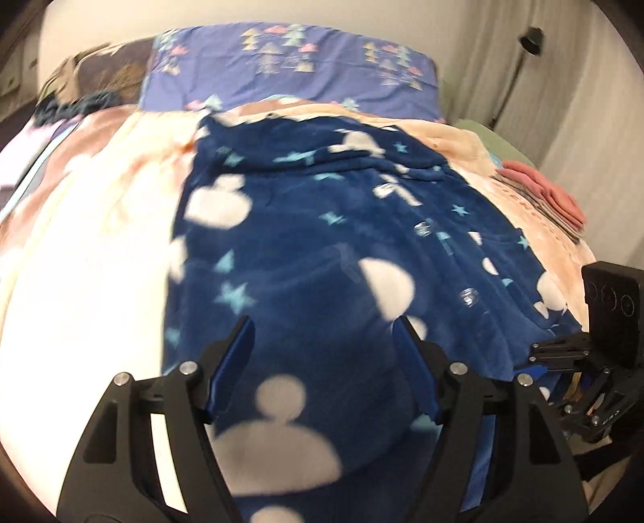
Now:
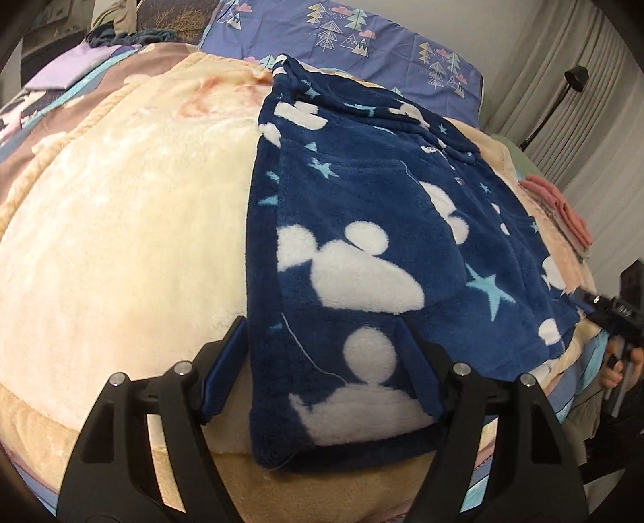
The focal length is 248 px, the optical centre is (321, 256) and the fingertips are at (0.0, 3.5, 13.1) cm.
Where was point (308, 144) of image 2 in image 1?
[222, 258]
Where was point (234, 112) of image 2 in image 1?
[157, 205]
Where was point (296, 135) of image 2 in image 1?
[210, 244]
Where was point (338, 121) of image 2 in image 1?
[269, 189]
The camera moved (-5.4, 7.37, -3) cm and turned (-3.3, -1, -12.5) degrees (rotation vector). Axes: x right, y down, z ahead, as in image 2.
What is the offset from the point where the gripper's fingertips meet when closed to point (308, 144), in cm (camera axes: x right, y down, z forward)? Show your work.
Same point in image 1: (222, 258)
Lens distortion: too large to triangulate
Depth by eye ≈ 20.2 cm
Right of the camera ≈ -1.2 cm
Down from the camera ≈ -9.9 cm
Offset = (right, down, depth) − fingertips = (-1.2, -9.9, 20.2) − (0.0, 3.5, 13.1) = (-1.2, -13.4, 7.1) cm
If I closed now, would that point be between the fingertips? no
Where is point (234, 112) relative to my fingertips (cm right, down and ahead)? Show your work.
Same point in image 1: (157, 205)
Lens distortion: too large to triangulate
Depth by eye ≈ 23.8 cm
Right of the camera ≈ -10.1 cm
Down from the camera ≈ -16.6 cm
Offset = (right, down, depth) − fingertips = (-10.1, -16.6, 23.8) − (0.0, 3.5, 13.1) = (-10.1, -20.1, 10.7) cm
If I closed now, would that point be between the fingertips? no
